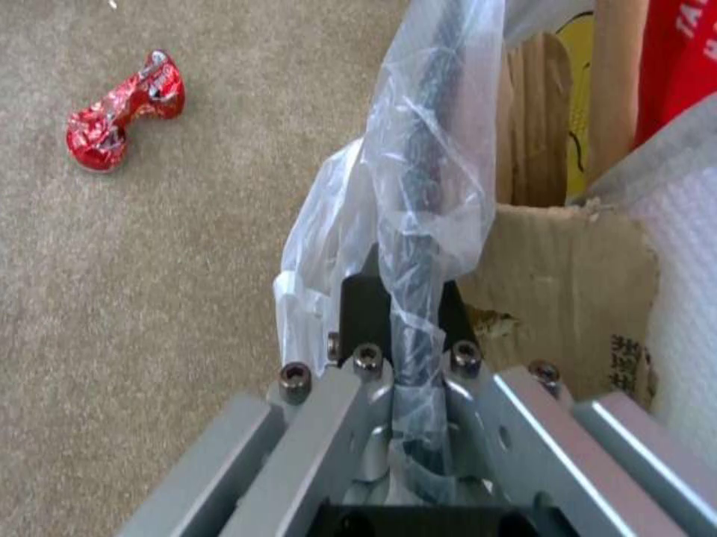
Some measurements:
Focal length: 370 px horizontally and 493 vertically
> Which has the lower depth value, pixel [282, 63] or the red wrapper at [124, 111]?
the red wrapper at [124, 111]
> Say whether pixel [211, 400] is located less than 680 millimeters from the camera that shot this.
yep
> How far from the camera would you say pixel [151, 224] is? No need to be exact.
around 374 millimeters
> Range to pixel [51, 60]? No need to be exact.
around 413 millimeters
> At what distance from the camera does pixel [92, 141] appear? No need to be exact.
around 361 millimeters
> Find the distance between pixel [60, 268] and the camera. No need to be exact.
around 343 millimeters
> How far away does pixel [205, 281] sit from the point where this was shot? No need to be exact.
around 365 millimeters
